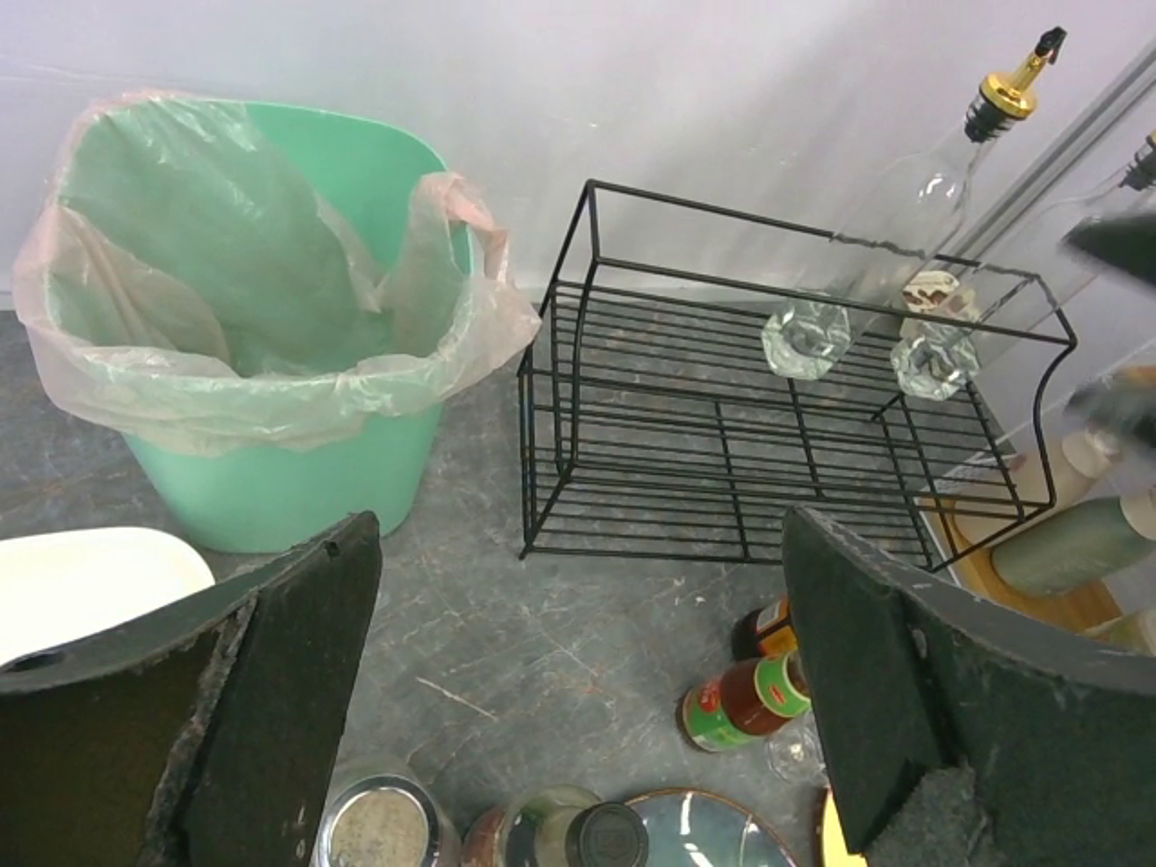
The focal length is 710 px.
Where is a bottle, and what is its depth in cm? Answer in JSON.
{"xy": [1106, 533], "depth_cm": 64.6}
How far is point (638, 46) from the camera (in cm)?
58.5
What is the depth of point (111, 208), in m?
0.404
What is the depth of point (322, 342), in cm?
55.2
